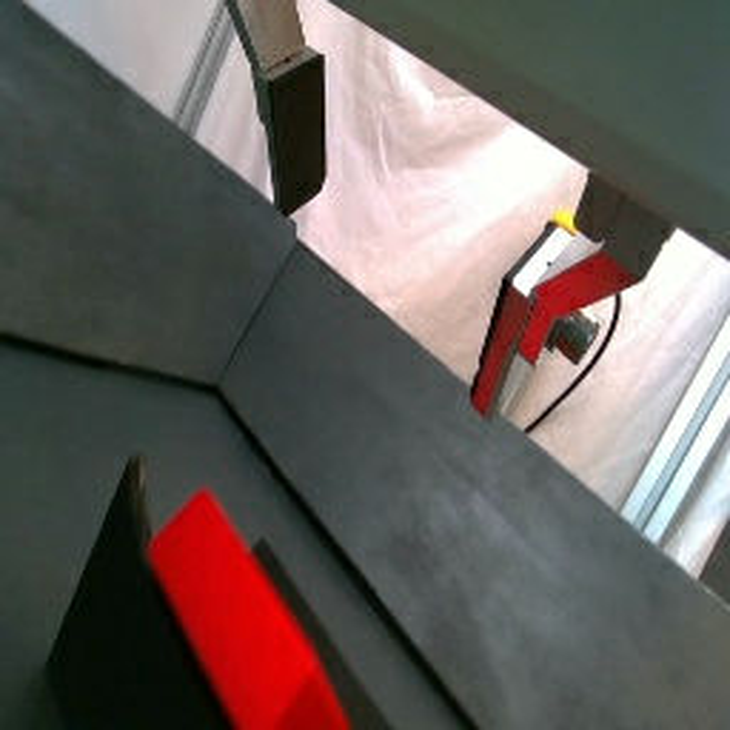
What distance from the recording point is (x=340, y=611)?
324 millimetres

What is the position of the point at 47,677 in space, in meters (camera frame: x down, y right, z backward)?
(0.090, -0.121, -0.172)

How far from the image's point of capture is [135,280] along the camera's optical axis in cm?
40.0

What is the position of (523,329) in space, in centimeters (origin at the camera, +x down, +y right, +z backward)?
(-0.7, 4.1, -10.9)

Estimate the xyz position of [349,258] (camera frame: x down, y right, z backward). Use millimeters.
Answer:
(-131, -11, -710)

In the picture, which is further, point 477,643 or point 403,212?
point 403,212

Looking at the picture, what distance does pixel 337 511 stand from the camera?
1.274 feet

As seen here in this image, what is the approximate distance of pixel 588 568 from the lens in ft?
1.195

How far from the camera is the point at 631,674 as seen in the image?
321 millimetres

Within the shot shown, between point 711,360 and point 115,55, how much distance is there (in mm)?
1009

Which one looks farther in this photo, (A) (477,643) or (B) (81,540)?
(A) (477,643)

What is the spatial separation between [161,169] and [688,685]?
0.550 meters

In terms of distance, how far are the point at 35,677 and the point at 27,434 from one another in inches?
5.17

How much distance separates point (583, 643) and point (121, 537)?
1.069ft

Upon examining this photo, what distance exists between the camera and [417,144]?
69.6cm

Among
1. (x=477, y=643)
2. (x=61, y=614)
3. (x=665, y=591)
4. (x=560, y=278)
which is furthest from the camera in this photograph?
(x=665, y=591)

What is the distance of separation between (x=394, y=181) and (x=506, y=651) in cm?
53.3

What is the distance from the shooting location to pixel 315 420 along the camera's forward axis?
444 millimetres

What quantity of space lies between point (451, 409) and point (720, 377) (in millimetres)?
254

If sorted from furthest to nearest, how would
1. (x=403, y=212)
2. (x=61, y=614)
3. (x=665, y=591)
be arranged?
(x=403, y=212)
(x=665, y=591)
(x=61, y=614)

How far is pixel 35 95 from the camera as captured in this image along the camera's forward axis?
0.346 m

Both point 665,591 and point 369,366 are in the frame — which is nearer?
point 665,591

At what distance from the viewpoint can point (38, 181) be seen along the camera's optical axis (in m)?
0.339
